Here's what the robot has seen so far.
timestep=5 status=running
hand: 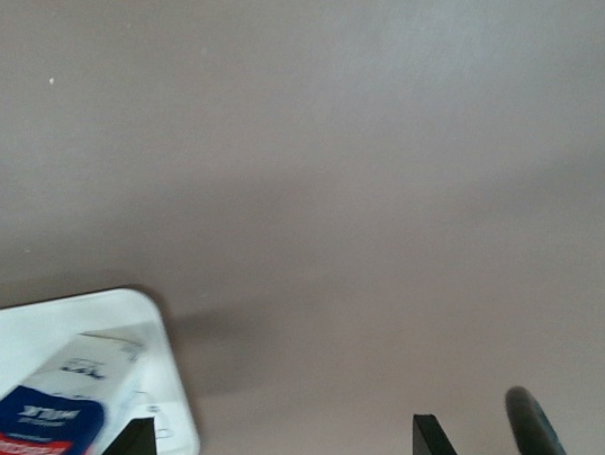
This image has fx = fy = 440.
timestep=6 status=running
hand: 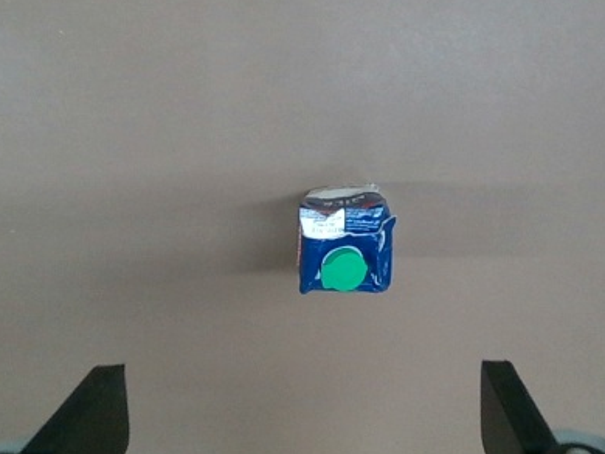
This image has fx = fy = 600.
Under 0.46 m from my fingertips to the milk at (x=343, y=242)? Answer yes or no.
yes
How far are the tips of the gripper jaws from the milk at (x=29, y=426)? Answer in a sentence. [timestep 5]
I estimate 0.234 m.
